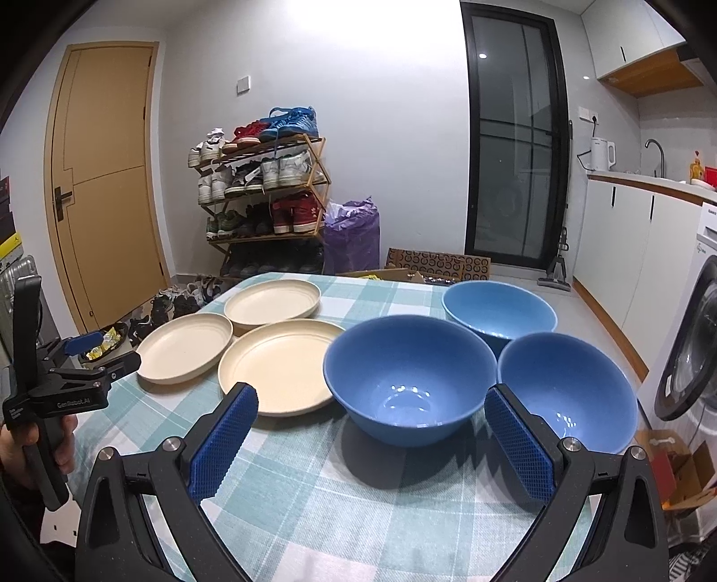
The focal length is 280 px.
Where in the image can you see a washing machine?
(690, 358)

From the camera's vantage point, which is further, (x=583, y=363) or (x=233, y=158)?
(x=233, y=158)

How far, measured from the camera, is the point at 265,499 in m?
0.197

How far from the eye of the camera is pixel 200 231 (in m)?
1.619

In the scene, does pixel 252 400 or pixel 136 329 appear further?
pixel 136 329

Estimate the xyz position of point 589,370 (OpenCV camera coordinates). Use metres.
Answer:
(0.258, 0.072, 0.244)

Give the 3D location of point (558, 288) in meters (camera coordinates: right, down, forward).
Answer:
(1.361, -0.148, 1.671)

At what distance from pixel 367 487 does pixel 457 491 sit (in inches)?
3.33

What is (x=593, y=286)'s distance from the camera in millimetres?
1365

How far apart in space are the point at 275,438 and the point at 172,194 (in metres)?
2.128

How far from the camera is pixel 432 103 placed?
37.54 inches

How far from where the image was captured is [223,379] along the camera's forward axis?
31.4 centimetres

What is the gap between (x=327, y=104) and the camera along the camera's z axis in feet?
3.456

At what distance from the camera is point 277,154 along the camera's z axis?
3.531 feet

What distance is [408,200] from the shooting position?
3.954ft

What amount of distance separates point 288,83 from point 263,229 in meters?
0.823

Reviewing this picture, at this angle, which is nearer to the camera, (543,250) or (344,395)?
(344,395)

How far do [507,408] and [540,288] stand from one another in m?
1.980
